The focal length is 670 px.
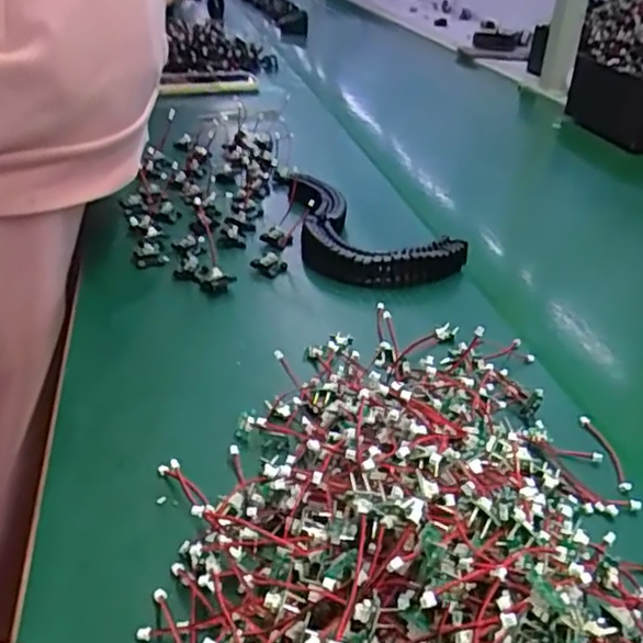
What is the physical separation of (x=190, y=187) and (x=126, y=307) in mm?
213

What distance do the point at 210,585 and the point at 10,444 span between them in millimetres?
346

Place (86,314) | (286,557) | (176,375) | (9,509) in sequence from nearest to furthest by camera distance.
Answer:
(286,557), (176,375), (86,314), (9,509)

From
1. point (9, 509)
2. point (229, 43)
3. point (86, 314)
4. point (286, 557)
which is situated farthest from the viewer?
point (229, 43)

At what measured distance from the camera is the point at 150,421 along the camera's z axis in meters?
0.399

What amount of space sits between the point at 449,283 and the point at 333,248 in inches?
3.75

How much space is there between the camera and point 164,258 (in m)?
0.530

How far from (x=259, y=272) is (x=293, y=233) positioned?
59mm

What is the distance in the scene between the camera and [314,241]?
54.8 cm

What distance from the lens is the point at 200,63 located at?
1.135 metres

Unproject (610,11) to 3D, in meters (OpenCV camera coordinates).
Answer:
(0.557, -0.597, 1.296)

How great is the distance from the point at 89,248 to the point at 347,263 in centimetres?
21.7

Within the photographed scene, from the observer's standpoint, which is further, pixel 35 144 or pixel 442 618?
pixel 35 144

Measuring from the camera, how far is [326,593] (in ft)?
0.826

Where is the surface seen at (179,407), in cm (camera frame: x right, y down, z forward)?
(-8.8, 5.3, 41.4)

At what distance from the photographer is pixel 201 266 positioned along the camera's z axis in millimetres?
523

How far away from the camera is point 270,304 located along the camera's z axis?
1.663 ft

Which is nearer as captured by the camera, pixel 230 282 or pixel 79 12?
pixel 79 12

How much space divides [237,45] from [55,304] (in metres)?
0.794

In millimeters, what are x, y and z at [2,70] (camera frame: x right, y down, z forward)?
(-174, -137, 367)

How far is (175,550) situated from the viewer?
299 millimetres

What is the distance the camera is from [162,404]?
41.5 cm

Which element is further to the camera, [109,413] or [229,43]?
[229,43]
